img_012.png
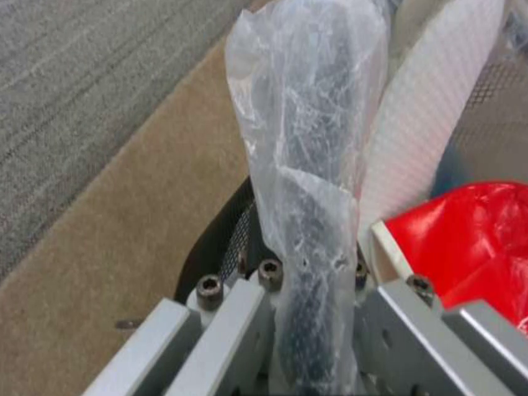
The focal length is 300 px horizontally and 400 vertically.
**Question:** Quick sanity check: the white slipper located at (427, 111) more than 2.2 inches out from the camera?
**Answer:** yes

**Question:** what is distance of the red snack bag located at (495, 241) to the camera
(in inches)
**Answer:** ~5.2 inches

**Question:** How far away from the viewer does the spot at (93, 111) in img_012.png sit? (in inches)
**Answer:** ~18.0 inches

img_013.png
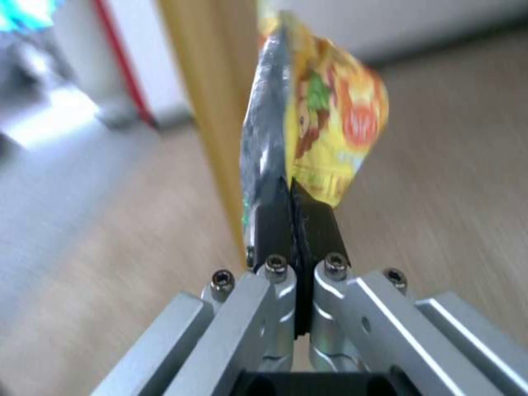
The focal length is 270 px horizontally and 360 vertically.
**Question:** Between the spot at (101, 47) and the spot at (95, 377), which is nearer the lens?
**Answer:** the spot at (95, 377)

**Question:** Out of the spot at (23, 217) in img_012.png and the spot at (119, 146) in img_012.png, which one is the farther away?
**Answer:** the spot at (119, 146) in img_012.png

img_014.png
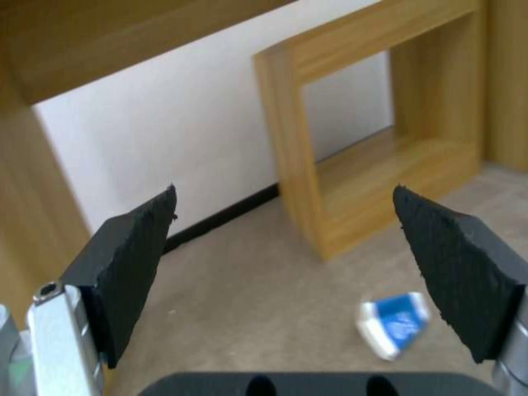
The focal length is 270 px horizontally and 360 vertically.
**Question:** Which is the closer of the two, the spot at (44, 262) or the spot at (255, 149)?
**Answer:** the spot at (44, 262)

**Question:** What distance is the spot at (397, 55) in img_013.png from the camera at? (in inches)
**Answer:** ~32.1 inches

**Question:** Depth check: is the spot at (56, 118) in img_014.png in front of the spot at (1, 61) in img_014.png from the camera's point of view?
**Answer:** no

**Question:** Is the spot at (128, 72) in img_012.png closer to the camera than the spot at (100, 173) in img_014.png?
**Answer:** yes

